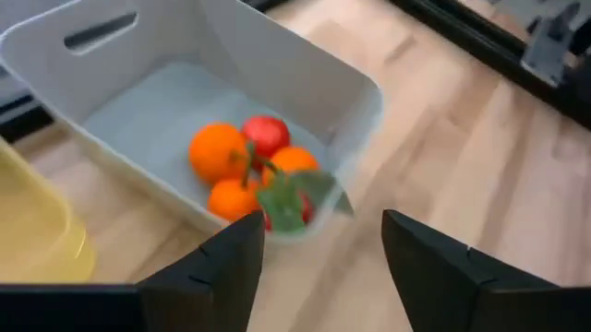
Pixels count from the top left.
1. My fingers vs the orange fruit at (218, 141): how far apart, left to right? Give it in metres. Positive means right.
-0.065
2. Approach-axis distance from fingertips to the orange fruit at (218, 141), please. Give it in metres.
0.100
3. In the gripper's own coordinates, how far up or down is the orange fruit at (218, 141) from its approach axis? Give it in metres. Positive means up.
0.003
